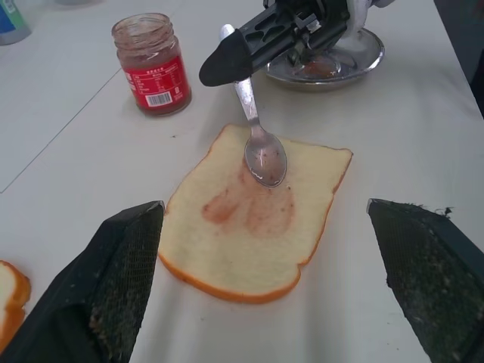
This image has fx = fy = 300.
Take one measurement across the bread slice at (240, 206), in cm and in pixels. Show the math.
Actual span ≈ 10.6 cm
Edge pixels: (180, 183), (320, 238)
Span in the image = sqrt((320 - 180)^2 + (238 - 183)^2) = 150 px
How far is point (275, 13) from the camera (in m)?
0.218
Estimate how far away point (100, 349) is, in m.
0.060
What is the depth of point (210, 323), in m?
0.166
